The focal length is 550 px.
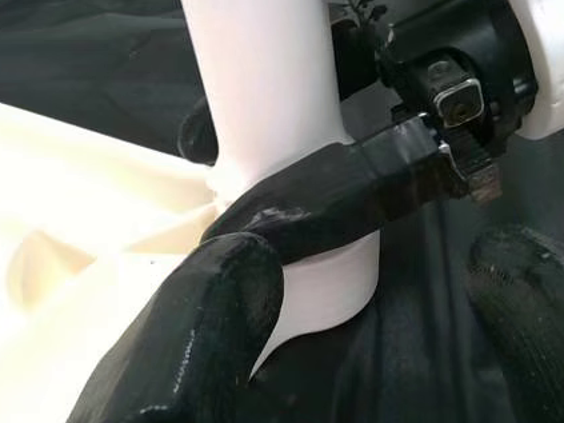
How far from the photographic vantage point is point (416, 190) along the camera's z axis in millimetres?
130

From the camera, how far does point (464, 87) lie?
12.9cm

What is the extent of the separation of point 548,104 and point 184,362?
0.386 feet

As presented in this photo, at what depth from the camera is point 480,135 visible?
0.140 metres

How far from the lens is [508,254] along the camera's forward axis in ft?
0.266

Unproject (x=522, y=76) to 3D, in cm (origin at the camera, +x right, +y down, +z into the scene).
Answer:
(6.1, -3.4, 13.2)

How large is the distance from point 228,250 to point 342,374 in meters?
0.124

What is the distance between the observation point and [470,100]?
0.131 meters

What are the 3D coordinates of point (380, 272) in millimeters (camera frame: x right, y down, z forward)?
(42, 27, 228)

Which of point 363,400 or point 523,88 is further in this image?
point 363,400

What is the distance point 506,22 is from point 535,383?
0.095m

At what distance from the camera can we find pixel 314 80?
149 millimetres

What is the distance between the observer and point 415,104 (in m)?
0.143

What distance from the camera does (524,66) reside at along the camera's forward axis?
131 millimetres

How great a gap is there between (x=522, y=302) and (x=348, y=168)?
0.065 metres

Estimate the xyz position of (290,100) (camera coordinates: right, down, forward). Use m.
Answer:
(0.002, -0.030, 0.148)

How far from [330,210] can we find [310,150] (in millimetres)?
32

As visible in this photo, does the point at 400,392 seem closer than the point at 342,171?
No

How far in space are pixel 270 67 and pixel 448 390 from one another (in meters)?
0.123

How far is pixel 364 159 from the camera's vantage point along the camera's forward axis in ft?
0.431
